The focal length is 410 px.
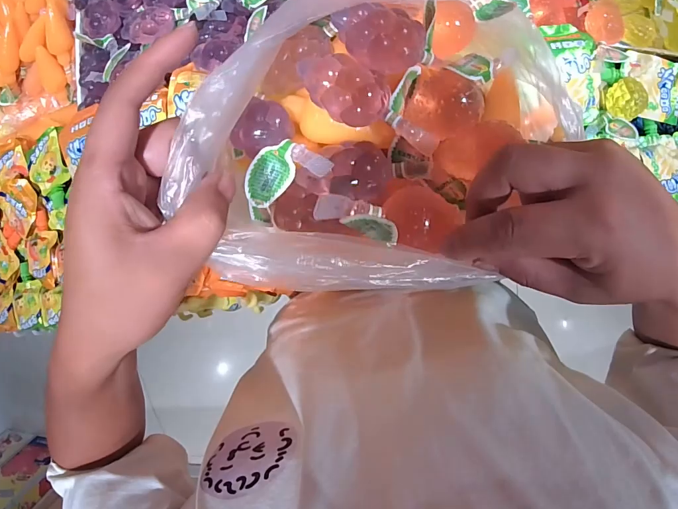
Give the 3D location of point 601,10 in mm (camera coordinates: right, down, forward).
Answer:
(256, -250, 292)

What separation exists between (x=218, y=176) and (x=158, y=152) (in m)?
0.031

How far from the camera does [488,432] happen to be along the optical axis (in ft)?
0.655

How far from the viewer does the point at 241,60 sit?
0.174m

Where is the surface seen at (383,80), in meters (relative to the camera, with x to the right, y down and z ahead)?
(0.025, -0.102, 0.224)

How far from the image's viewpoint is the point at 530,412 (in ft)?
0.662

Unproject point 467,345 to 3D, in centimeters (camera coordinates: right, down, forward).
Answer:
(8.9, 6.3, 27.0)

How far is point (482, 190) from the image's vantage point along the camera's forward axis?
0.615ft

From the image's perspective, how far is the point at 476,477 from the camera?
18.1 cm

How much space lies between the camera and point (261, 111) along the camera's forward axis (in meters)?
0.242

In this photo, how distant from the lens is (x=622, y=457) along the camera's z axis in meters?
0.162

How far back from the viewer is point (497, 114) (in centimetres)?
26.8

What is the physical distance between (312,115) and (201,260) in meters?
0.139

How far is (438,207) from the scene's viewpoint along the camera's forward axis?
0.212 metres

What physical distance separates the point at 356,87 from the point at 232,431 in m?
0.252

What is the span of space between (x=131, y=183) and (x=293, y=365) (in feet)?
0.681
